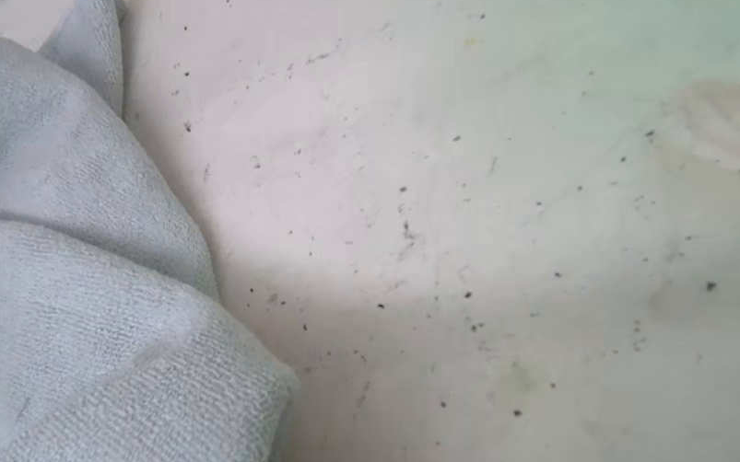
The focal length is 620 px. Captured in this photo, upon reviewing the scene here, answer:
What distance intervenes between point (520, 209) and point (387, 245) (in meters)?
0.04

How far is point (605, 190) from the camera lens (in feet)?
0.65

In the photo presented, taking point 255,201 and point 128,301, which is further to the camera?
point 255,201

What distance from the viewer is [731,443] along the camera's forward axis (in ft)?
0.53

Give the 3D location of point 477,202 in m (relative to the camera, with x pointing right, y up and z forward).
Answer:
(0.032, 0.007, 0.211)

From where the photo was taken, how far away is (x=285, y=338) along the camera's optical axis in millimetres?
217

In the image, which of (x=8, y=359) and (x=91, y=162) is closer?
(x=8, y=359)

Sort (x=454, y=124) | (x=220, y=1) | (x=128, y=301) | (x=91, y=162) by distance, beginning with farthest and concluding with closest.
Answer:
(x=220, y=1) → (x=91, y=162) → (x=454, y=124) → (x=128, y=301)

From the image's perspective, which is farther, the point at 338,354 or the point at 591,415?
the point at 338,354

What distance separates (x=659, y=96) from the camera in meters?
0.20

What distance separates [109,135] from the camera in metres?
0.25

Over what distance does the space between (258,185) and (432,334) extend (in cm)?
9.6

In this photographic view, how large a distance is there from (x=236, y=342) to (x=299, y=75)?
0.420 ft

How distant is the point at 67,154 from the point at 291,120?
0.10 m

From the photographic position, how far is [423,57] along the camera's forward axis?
0.24 m

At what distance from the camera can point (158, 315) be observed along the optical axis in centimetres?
19.5

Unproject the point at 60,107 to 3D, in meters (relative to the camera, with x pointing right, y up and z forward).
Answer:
(-0.139, 0.052, 0.261)

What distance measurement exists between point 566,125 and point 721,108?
0.04 meters

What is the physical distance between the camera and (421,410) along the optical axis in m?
0.19

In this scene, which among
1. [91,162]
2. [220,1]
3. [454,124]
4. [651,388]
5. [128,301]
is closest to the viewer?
[651,388]

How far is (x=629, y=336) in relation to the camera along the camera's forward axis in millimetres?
179

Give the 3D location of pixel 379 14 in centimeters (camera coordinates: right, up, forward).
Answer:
(0.0, 7.8, 26.0)

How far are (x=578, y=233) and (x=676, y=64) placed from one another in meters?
0.05
